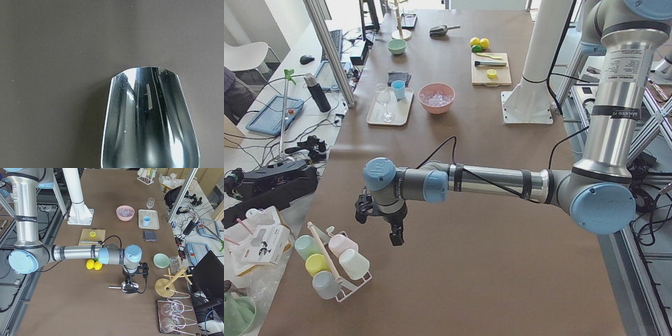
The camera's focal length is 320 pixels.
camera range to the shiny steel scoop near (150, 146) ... 319 mm
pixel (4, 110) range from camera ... 374 mm
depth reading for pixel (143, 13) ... 359 mm
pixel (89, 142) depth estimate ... 362 mm
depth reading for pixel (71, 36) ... 368 mm
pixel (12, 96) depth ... 374 mm
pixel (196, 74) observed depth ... 350 mm
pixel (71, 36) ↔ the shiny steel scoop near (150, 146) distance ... 149 mm
